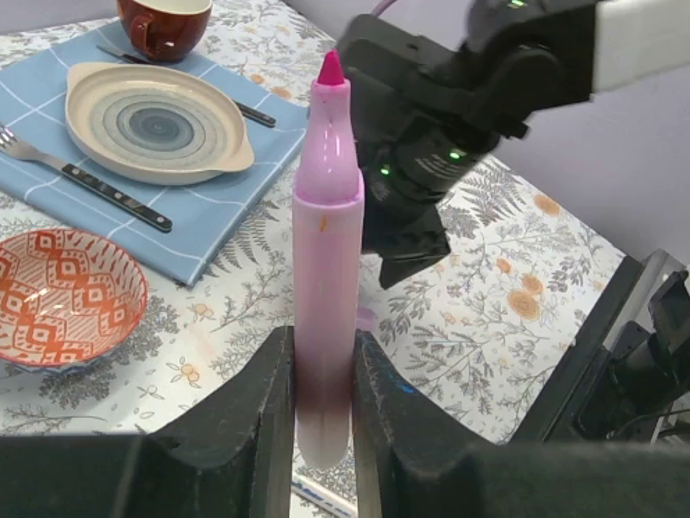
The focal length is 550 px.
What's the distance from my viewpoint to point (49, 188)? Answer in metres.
It's roughly 0.487m from the lens.
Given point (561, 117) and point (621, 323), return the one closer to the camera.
Going with point (621, 323).
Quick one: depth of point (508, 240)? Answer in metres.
About 0.683m.
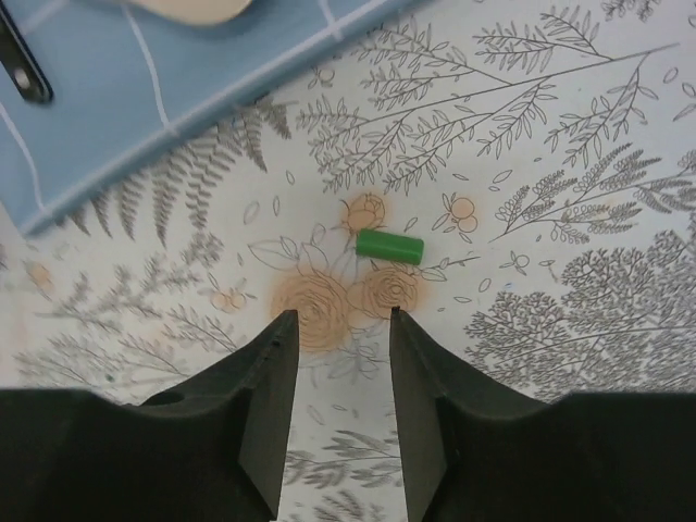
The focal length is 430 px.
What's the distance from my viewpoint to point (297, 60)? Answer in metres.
It's roughly 0.175m from the lens.
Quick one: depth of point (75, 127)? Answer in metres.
About 0.204m.
